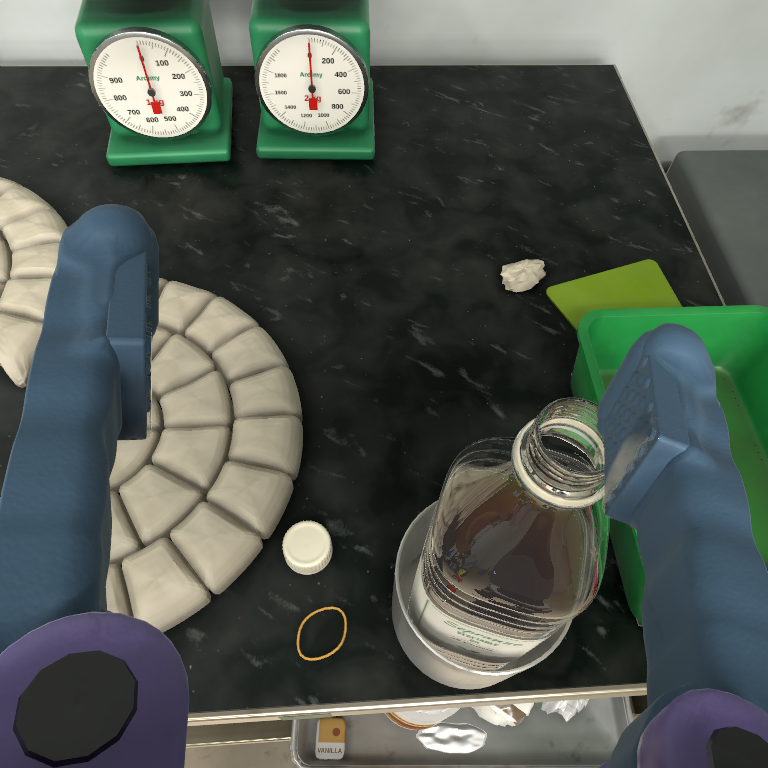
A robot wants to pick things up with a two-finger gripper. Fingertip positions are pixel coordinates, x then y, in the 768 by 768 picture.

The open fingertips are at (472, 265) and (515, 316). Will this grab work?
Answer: No

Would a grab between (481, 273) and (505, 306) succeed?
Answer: No

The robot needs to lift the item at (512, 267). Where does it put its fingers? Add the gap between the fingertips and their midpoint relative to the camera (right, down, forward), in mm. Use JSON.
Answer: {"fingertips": [[500, 254], [542, 305]], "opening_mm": 75, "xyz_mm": [137, -105, 612]}

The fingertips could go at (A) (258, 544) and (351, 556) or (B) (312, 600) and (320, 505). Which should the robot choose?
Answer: B

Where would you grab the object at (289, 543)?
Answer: [[270, 561], [345, 540]]

